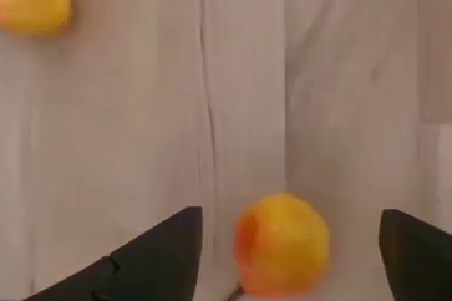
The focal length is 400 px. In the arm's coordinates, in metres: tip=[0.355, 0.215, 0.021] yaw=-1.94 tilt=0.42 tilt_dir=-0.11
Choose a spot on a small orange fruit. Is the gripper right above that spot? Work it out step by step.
Small orange fruit: pixel (279, 244)
Going straight down, the gripper lands at: (300, 220)
Gap right in the image ≈ -0.006 m
Gap up in the image ≈ -0.007 m
Image right, in the arm's axes = (cos(yaw), sin(yaw)) = (cos(-1.94), sin(-1.94)) = (-0.361, -0.933)
Image up, in the arm's axes = (-sin(yaw), cos(yaw)) = (0.933, -0.361)
Move = gap right × image right + gap up × image up = -0.006 × (-0.361, -0.933) + (-0.007) × (0.933, -0.361) = (-0.004, 0.008) m
Goal = tip + move = (0.355, 0.215) + (-0.004, 0.008) = (0.351, 0.223) m
Distance to move = √((-0.004)² + 0.008²) = 0.009 m
Lined up (within 0.02 m)? 0.009 < 0.02, so yes
